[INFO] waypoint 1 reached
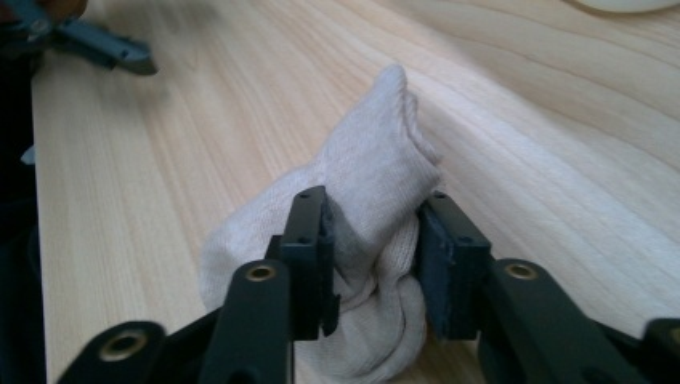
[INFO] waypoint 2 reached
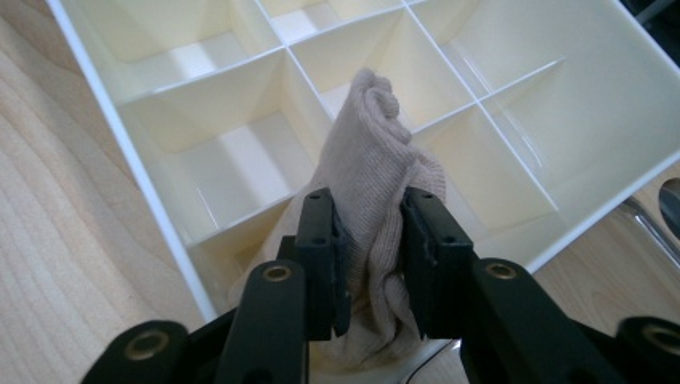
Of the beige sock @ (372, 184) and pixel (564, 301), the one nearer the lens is the beige sock @ (372, 184).
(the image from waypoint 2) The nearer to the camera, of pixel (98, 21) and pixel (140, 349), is pixel (140, 349).
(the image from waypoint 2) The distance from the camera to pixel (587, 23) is sixteen centimetres.
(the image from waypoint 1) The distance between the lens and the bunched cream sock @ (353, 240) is nine centimetres.
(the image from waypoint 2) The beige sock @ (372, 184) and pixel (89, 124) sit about fifteen centimetres from each other.
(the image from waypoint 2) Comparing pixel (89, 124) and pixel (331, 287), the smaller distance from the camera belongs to pixel (331, 287).
